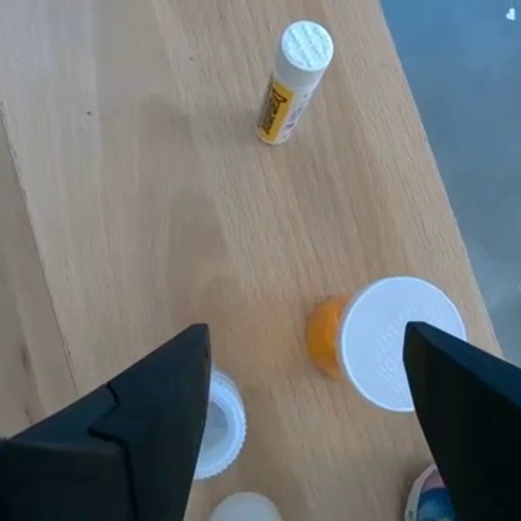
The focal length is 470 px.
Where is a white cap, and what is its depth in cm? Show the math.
Pixel: (401, 298)
Edges: (358, 388), (432, 285)
Apparent size = √((432 − 358)² + (388 − 285)²) = 127 px
Real size ≈ 4.4 cm
Distance from the camera = focal length × real size ÷ apparent size = 470 × 4.4 ÷ 127 = 16.3 cm
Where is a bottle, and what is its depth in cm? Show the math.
Pixel: (306, 48)
Edges: (271, 76), (314, 90)
Apparent size = √((314 − 271)² + (90 − 76)²) = 45 px
Real size ≈ 1.6 cm
Distance from the camera = focal length × real size ÷ apparent size = 470 × 1.6 ÷ 45 = 16.7 cm
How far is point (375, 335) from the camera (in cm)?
15.7
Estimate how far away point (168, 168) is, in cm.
21.5
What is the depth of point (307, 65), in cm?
15.9
